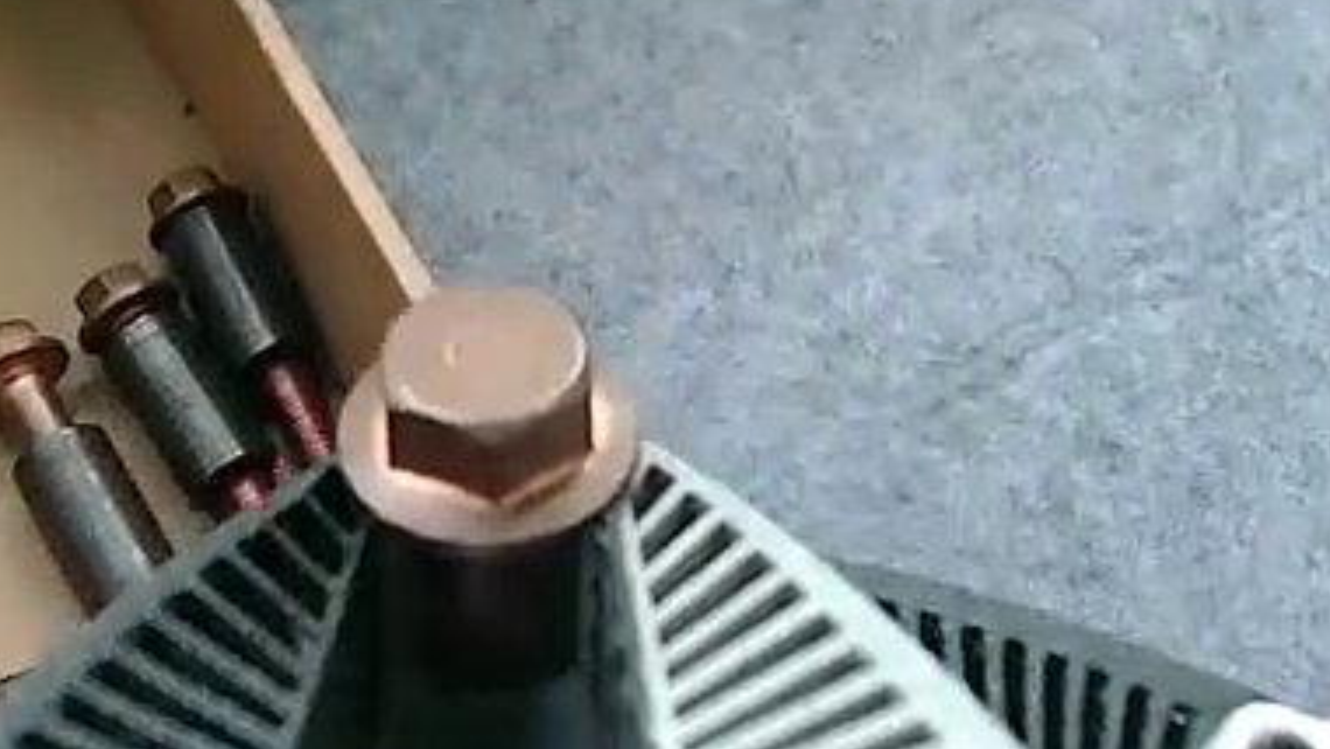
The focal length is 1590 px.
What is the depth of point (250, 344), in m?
0.28
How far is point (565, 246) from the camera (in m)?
0.30
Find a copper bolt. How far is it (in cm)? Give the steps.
Position in the image: (15, 369)
Opposite edges: (14, 320), (14, 449)
Span in pixels = 449 - 320 = 129 px
Physical span: about 2.3 cm
Distance = focal length * physical span / span in pixels = 1590 * 2.3 / 129 = 28.3 cm
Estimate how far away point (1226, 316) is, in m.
0.31
